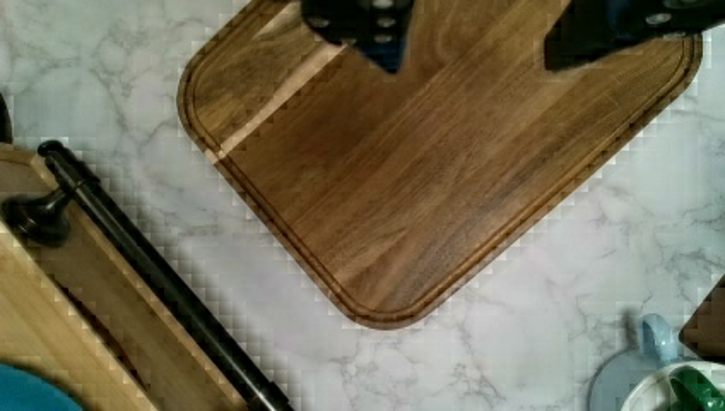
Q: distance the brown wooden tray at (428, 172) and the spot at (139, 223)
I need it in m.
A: 0.268m
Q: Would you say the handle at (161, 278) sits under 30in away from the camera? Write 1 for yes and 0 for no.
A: 1
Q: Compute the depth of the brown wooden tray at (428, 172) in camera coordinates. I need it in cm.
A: 45.0cm
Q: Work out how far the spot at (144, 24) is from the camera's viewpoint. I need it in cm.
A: 50.4cm
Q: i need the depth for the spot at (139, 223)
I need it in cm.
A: 48.6cm
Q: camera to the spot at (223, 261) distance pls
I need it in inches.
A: 18.7in
